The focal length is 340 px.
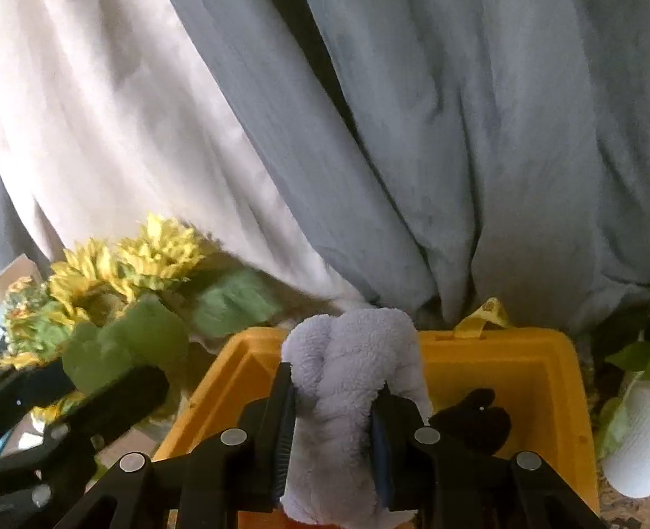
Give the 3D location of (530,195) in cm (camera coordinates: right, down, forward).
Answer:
(14.0, -4.9, 19.9)

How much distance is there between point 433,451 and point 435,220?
246 millimetres

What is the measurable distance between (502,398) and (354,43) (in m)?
0.297

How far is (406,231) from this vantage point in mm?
297

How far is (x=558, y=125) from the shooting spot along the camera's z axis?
0.536 ft

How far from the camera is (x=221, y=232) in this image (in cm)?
35.5

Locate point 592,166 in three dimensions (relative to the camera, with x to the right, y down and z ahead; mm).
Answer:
(189, -73, 179)

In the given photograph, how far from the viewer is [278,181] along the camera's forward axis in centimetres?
39.1

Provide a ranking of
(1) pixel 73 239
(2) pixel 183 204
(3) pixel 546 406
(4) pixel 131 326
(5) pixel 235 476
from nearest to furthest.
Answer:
(5) pixel 235 476
(4) pixel 131 326
(3) pixel 546 406
(2) pixel 183 204
(1) pixel 73 239

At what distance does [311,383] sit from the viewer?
105 mm

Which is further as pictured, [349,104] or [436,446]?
[349,104]

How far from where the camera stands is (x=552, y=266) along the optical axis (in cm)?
23.2

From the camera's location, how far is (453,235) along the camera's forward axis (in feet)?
0.951

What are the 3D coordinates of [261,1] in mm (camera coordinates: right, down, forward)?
(-45, -186, 185)

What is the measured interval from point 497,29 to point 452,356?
9.01 inches

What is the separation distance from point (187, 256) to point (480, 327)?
26.0 centimetres

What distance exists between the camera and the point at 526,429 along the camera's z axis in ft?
0.765

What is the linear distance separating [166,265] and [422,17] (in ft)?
0.954

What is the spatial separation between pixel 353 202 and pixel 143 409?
221 mm

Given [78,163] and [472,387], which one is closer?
[472,387]

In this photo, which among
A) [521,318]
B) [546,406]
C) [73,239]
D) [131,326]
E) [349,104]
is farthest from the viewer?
[73,239]

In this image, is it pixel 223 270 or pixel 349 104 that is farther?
pixel 223 270

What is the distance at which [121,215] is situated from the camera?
1.284 ft
